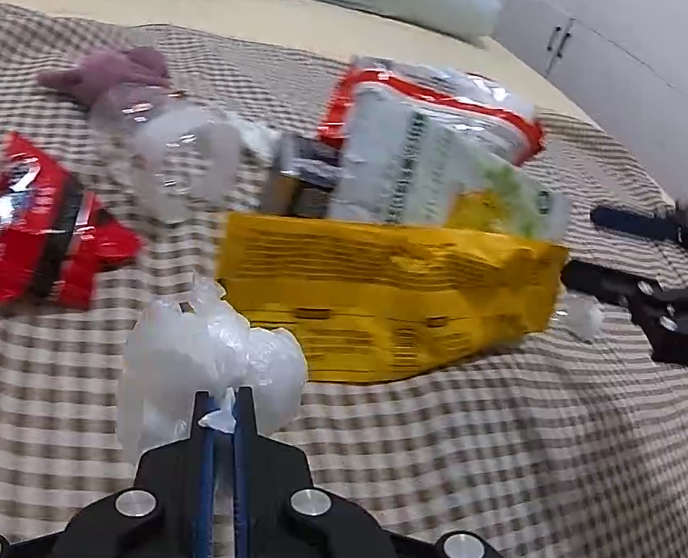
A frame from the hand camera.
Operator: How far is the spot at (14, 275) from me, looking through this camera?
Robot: 193 millimetres
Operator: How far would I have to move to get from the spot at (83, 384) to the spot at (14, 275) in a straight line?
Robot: 62 millimetres
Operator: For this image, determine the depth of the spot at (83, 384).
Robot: 194 millimetres
